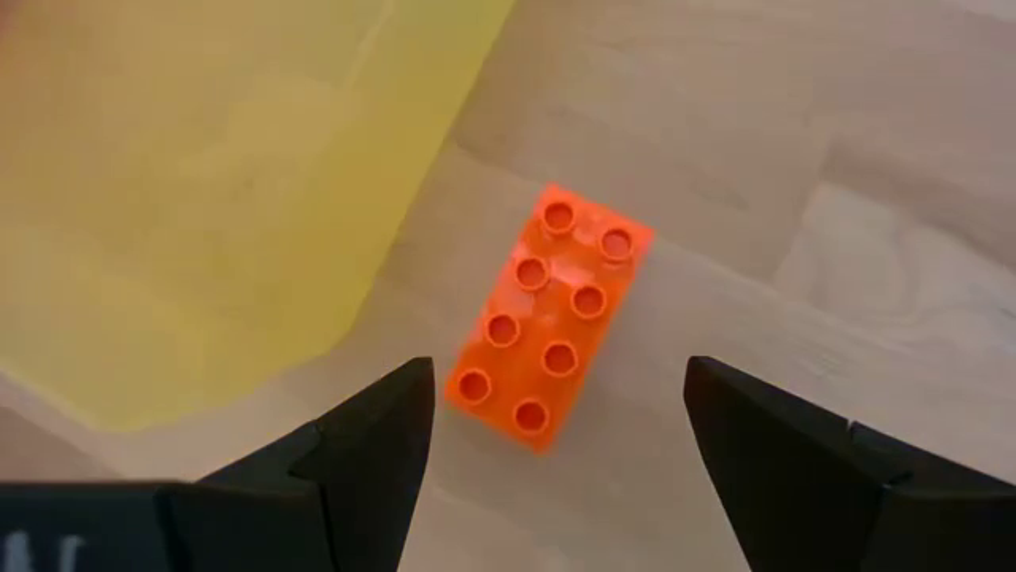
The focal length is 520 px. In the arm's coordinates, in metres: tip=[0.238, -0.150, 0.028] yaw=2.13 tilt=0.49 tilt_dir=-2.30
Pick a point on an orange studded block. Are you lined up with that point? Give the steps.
Orange studded block: at (546, 315)
Spot straight below the gripper: (563, 372)
Gap right in the picture ≈ -0.004 m
Gap up in the picture ≈ 0.014 m
Picture right, in the arm's axes = (cos(yaw), sin(yaw)) = (cos(2.13), sin(2.13)) = (-0.531, 0.848)
Picture up, in the arm's axes = (-sin(yaw), cos(yaw)) = (-0.848, -0.531)
Move = gap right * picture right + gap up * picture up = -0.004 * (-0.531, 0.848) + 0.014 * (-0.848, -0.531) = (-0.010, -0.011) m
New position = tip + move = (0.238, -0.150) + (-0.010, -0.011) = (0.228, -0.161) m
Distance to move = sqrt((-0.010)^2 + (-0.011)^2) = 0.015 m
Lined up (within 0.02 m)? 0.015 < 0.02, so yes
